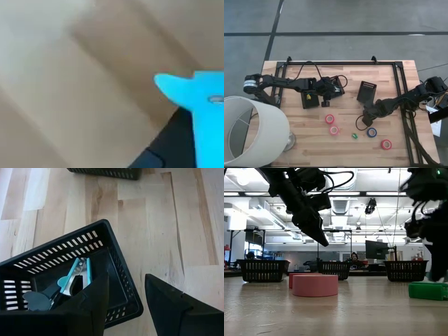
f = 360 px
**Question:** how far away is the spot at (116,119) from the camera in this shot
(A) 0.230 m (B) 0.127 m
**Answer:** B

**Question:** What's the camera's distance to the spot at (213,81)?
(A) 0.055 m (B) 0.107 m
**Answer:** B

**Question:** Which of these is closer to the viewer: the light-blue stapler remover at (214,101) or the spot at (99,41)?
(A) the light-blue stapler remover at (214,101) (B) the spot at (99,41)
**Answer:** A

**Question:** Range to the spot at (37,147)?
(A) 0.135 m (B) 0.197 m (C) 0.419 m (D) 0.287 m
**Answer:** A

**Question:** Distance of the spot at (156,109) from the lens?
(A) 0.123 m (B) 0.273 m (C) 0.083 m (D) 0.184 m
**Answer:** A

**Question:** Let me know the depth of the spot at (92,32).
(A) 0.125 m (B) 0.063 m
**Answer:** A

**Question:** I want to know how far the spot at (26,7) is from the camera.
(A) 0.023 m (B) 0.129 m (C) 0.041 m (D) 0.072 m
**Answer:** B

